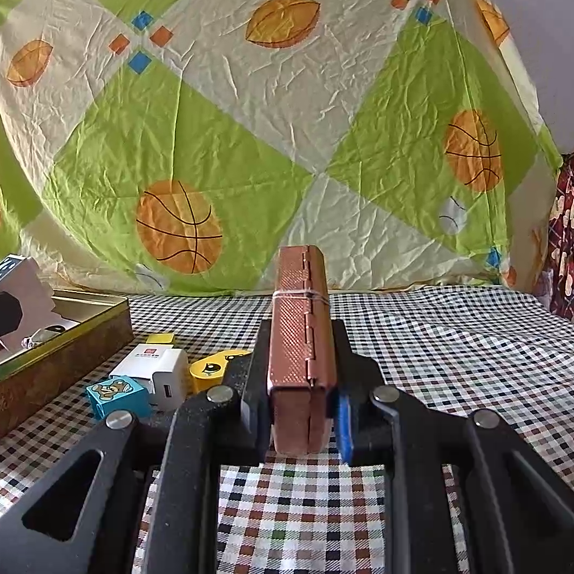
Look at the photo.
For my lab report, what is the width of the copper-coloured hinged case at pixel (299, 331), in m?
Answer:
0.018 m.
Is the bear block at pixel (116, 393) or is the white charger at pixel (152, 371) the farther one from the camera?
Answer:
The white charger.
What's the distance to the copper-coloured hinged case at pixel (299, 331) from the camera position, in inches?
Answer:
3.8 in.
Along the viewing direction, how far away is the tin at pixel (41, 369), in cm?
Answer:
20.1 cm.
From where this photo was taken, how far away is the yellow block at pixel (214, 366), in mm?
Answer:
250 mm.
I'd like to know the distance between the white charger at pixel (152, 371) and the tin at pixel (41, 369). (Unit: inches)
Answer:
4.0 in.
